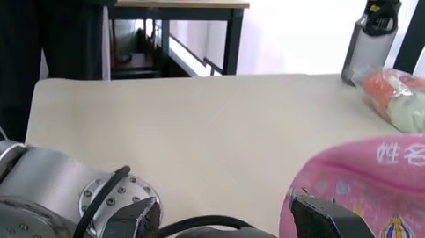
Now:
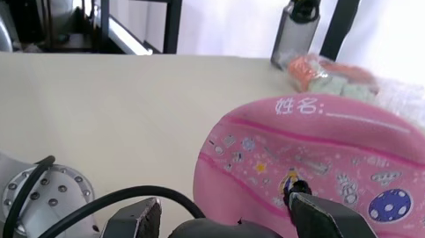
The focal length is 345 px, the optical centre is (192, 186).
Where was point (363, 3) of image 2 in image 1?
out of view
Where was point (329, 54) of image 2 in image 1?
[405, 66]
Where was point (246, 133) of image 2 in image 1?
[340, 175]
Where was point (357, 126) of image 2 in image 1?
out of view
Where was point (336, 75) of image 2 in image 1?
[421, 92]
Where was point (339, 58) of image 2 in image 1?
[417, 70]
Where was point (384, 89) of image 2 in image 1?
out of view
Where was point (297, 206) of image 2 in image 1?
on the gripper
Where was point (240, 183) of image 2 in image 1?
hidden
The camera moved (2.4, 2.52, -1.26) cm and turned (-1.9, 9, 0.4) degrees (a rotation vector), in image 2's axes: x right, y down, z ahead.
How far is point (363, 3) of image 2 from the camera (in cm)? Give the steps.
Same point in image 1: out of view, so can't triangulate
Estimated depth ≈ 84.2 cm
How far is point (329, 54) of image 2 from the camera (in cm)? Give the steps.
Same point in image 1: (405, 66)
Lens distortion: small
Without the rotation = (405, 66) rotated by (1.9, -9, -0.4) degrees = (337, 62)
Shift in x = 337 − 329 = 8 px, too small to triangulate
Estimated depth ≈ 93.0 cm
